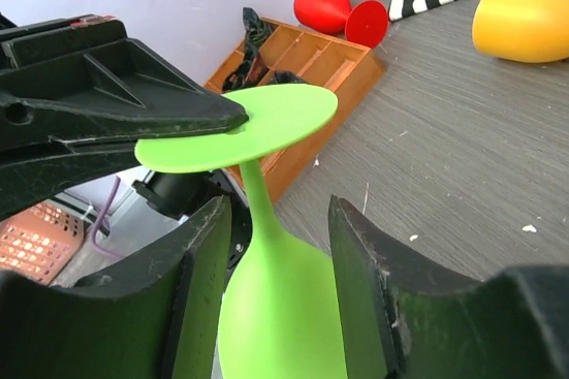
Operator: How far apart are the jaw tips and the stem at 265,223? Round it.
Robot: approx. 0.02 m
